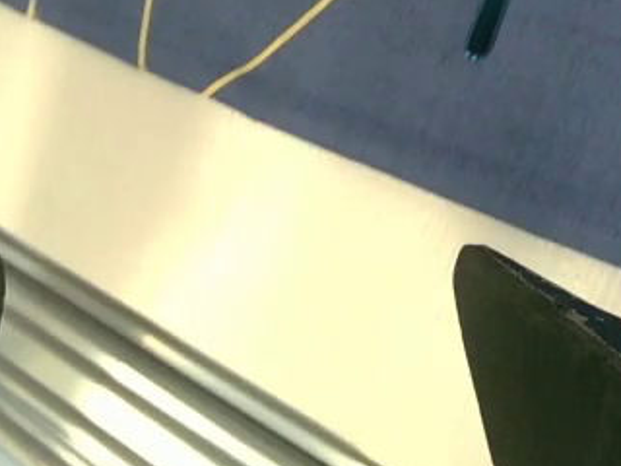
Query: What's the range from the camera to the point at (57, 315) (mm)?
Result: 432 millimetres.
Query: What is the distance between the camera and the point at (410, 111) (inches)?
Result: 14 inches.
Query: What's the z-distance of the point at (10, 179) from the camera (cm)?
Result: 44 centimetres.
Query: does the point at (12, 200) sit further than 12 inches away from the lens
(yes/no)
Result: Yes.
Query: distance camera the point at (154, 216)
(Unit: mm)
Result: 403 millimetres.
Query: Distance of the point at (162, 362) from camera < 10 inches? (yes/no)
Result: No.
